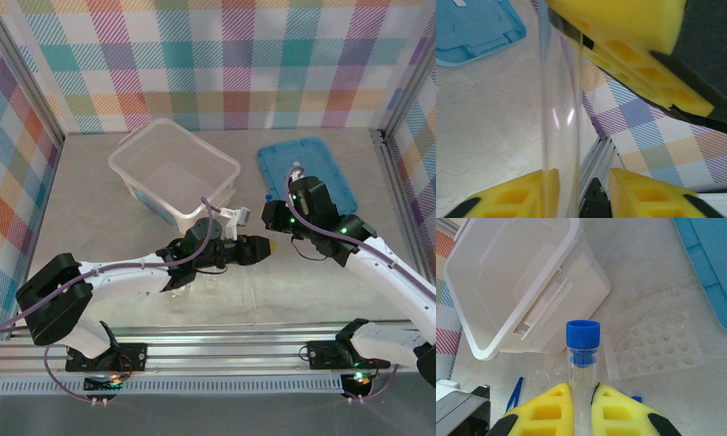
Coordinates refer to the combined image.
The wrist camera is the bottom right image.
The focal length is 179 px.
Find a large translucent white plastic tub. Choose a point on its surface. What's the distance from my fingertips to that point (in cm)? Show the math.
Where the fingertips would meet: at (582, 394), depth ≈ 9.3 cm
Large translucent white plastic tub: at (504, 277), depth ≈ 49.2 cm
Forward = object depth − fingertip depth = 49.2 − 9.3 = 39.9 cm
Right of the fingertips ≈ -20.9 cm
Down from the fingertips ≈ -17.5 cm
Straight-line distance = √(forward² + right² + down²) = √(39.9² + (-20.9)² + (-17.5)²) = 48.3 cm
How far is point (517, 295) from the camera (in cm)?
51.6
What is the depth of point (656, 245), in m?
0.327
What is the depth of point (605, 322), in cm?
34.5
